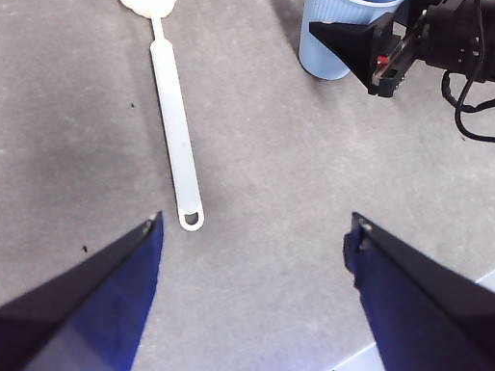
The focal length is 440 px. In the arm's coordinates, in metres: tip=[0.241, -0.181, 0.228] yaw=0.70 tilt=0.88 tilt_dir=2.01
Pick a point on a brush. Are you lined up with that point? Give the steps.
Brush: at (165, 64)
Where the gripper would land if it went straight down: (166, 310)
Offset right in the picture: about -0.023 m
Offset up in the picture: about 0.198 m
Picture right, in the arm's axes = (cos(yaw), sin(yaw)) = (cos(0.70), sin(0.70)) = (0.765, 0.644)
Picture up, in the arm's axes = (-sin(yaw), cos(yaw)) = (-0.644, 0.765)
Move = offset right * picture right + offset up * picture up = -0.023 * (0.765, 0.644) + 0.198 * (-0.644, 0.765) = (-0.145, 0.137) m
Target = tip + move = (0.241, -0.181) + (-0.145, 0.137) = (0.096, -0.044) m
Length of the move = sqrt((-0.145)^2 + 0.137^2) = 0.199 m
Lined up (within 0.02 m)? 0.199 >= 0.02, so no
